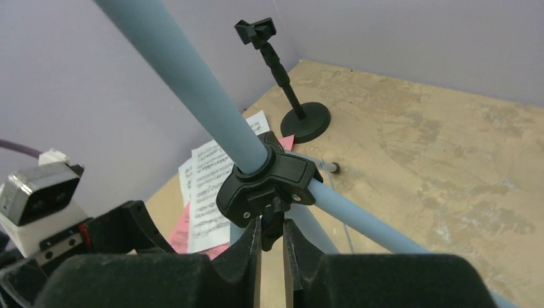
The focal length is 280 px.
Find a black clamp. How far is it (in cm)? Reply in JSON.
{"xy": [257, 194], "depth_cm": 15.3}
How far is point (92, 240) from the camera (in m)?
0.255
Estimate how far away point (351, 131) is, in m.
0.523
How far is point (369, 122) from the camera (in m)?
0.516
